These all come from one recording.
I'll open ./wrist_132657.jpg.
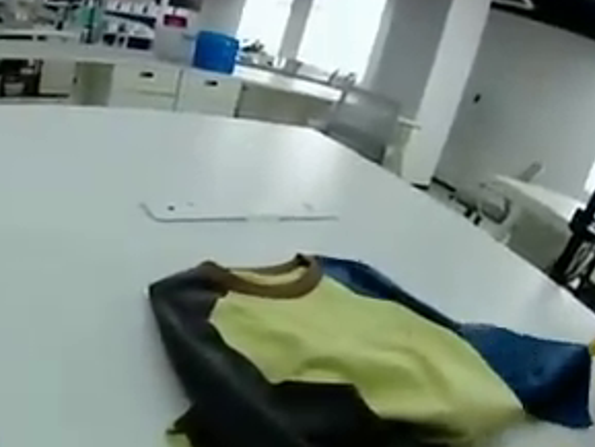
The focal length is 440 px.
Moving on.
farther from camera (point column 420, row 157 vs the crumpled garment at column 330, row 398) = Point column 420, row 157
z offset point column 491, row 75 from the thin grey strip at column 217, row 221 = 413.2 centimetres
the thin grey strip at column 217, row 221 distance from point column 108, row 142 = 32.0 centimetres
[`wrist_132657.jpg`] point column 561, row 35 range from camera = 402.9 centimetres
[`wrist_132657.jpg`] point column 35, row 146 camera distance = 59.8 centimetres
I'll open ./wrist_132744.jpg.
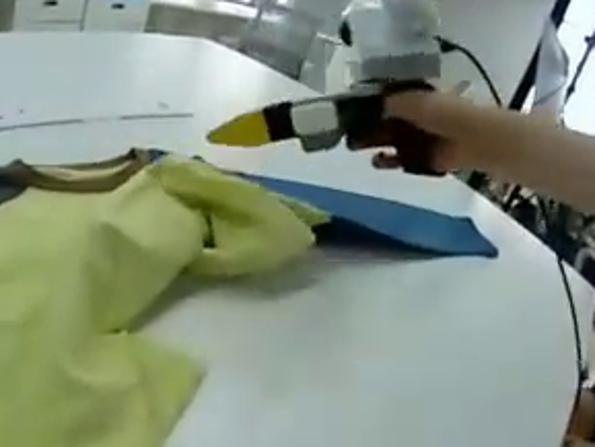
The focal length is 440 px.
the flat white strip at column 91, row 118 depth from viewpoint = 47.0 centimetres
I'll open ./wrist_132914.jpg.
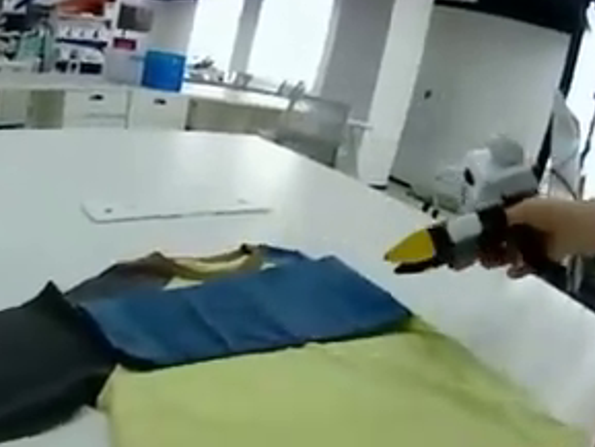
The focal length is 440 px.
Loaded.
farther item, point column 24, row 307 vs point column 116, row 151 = Point column 116, row 151
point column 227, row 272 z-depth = 45.0 centimetres
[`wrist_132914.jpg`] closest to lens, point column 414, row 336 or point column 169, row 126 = Point column 414, row 336
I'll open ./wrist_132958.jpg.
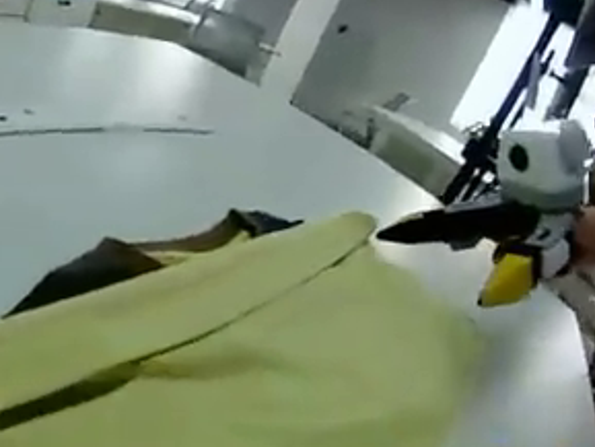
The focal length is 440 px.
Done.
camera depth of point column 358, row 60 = 487.8 centimetres
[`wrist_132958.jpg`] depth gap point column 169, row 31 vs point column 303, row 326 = 255.7 centimetres
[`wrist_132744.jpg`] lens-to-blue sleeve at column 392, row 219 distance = 49.6 centimetres
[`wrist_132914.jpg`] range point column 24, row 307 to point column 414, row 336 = 37.5 centimetres
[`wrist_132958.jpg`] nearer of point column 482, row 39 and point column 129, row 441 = Point column 129, row 441
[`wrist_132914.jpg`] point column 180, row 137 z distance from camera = 113.2 centimetres
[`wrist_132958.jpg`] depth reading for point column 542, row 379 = 37.0 centimetres
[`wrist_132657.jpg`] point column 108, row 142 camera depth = 70.7 centimetres
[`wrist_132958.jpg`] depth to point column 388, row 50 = 472.6 centimetres
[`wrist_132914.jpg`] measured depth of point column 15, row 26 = 491.7 centimetres
